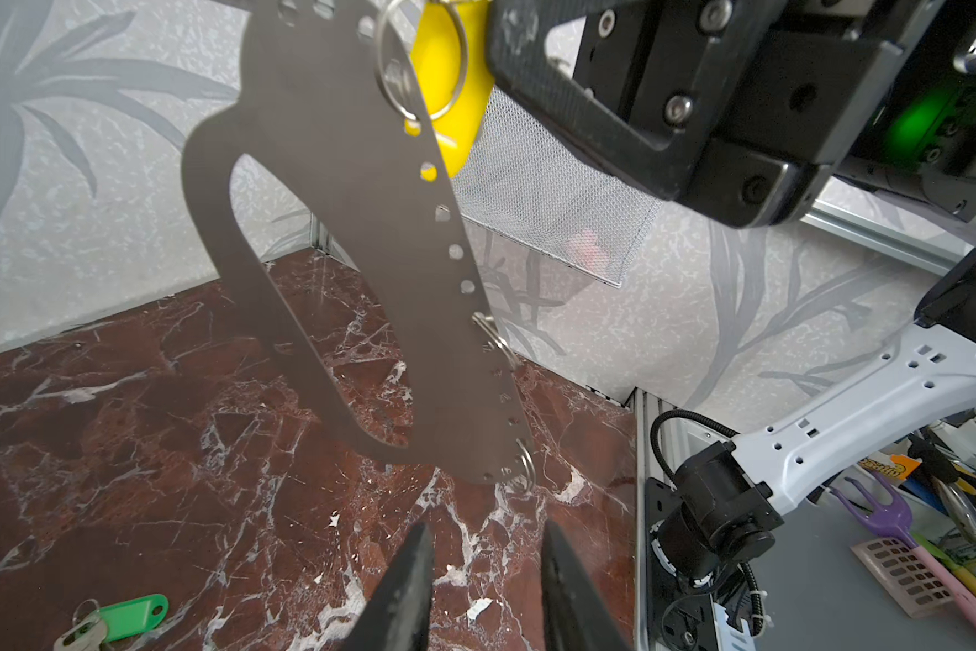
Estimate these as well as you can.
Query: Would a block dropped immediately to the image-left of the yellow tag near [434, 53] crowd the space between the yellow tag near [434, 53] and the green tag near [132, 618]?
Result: yes
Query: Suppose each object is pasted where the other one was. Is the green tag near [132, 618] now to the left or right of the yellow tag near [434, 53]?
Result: right
